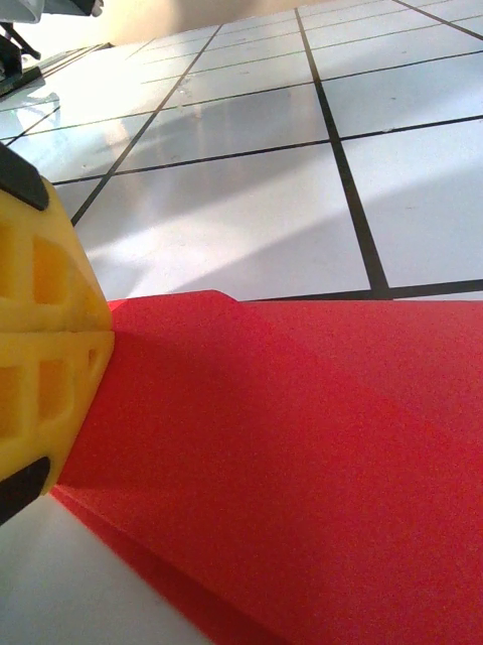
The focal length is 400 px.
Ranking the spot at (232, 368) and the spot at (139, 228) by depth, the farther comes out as the spot at (139, 228).
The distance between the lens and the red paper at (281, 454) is 0.063 m.
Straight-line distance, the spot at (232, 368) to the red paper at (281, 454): 0.020 m.
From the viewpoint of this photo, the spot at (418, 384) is 0.067 m away.
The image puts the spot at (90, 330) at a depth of 0.078 m.
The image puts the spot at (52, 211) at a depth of 0.066 m.
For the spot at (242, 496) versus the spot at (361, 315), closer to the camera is the spot at (242, 496).
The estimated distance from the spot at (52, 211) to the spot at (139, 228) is 0.070 m.
